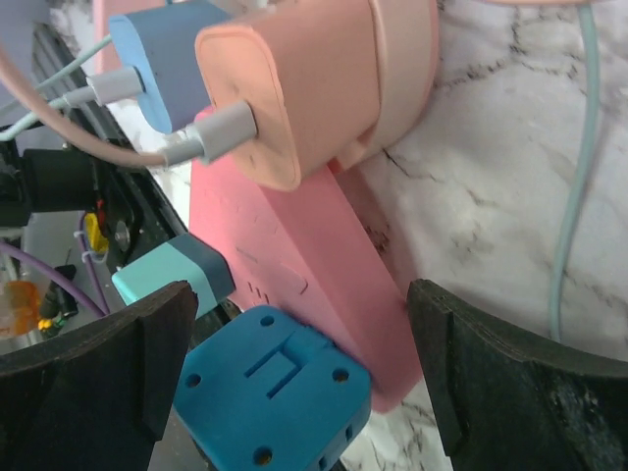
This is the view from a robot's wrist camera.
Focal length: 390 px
(1) Cropping in from just one edge, from which edge, top or bottom, would the pink socket strip seen at (x=294, y=255) survive longer than the peach plug seen at (x=294, y=98)?
A) top
B) bottom
Solution: A
(2) If a radar at the camera scanned the scene, which of the pink socket strip seen at (x=294, y=255) or the peach plug seen at (x=294, y=98) would give the longer echo delay?
A) the peach plug
B) the pink socket strip
Solution: B
(3) Moving at the same steady speed straight from the camera, which could the gripper reach first, the peach plug seen at (x=294, y=98) or the blue block plug seen at (x=275, y=392)?
A) the blue block plug
B) the peach plug
Solution: B
